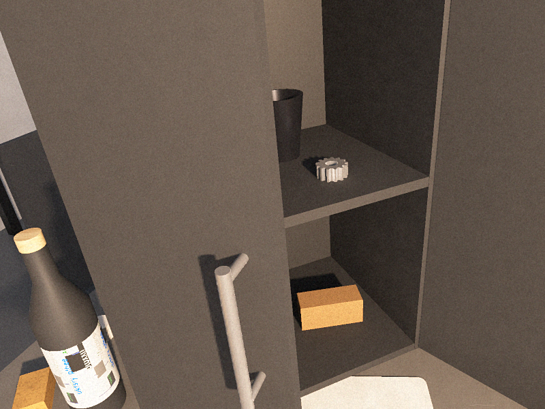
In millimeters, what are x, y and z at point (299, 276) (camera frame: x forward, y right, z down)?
(833, 54, 143)

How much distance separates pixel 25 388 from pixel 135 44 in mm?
603

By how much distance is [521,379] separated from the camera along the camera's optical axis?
0.55m

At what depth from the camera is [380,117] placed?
589 millimetres

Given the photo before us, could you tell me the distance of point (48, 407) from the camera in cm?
62.0

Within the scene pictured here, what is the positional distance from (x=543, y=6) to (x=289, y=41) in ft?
1.21

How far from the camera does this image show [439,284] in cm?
58.5

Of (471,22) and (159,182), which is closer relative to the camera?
(159,182)

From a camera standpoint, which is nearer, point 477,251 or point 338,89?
point 477,251

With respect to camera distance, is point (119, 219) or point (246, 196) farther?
point (119, 219)

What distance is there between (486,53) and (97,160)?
1.268 ft

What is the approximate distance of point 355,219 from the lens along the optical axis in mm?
736

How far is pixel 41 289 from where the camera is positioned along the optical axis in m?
0.51

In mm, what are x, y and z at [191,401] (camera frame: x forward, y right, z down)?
(434, -84, 203)

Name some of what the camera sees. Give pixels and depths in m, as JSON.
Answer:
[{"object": "box", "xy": [330, 307], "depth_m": 0.686}, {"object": "gear", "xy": [332, 169], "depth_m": 0.532}, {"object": "bottle", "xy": [69, 330], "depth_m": 0.524}]

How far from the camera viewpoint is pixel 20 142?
1.91 m

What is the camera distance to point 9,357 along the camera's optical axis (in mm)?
1960

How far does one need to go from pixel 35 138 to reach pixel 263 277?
203.7 cm
